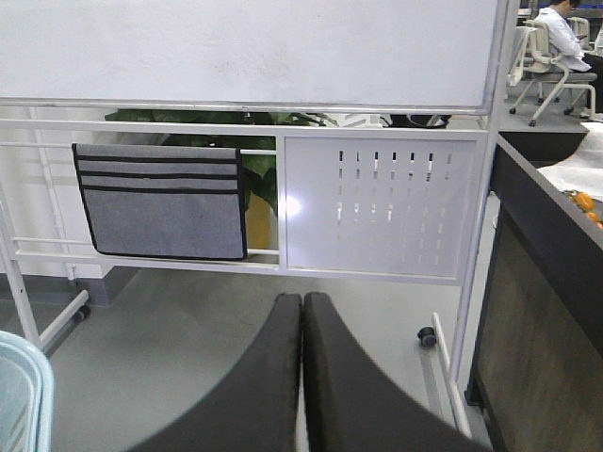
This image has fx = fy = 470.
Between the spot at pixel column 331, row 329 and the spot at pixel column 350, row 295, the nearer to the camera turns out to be the spot at pixel column 331, row 329.
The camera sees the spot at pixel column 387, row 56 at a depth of 93.6 cm.
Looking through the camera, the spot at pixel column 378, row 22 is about 91.3 cm away.
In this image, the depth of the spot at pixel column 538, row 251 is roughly 76.6 cm.
